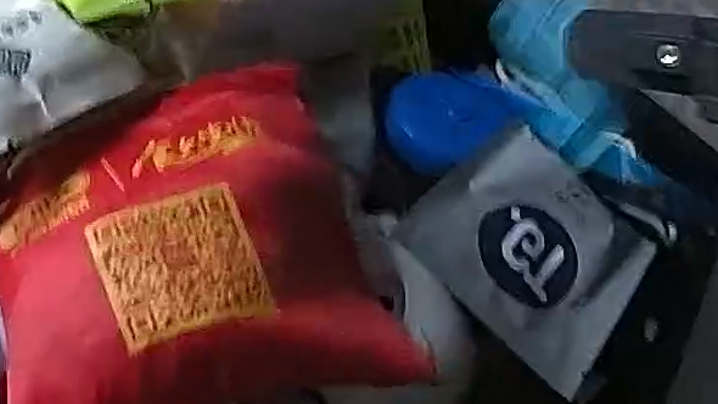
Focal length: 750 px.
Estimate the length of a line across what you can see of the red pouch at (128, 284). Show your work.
True size ≈ 9.0 cm
Edge pixels: (5, 322), (346, 220)
Size in the image = √((346 − 5)² + (322 − 220)²) = 356 px
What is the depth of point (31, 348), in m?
0.162
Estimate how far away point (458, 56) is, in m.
0.331
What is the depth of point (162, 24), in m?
0.214
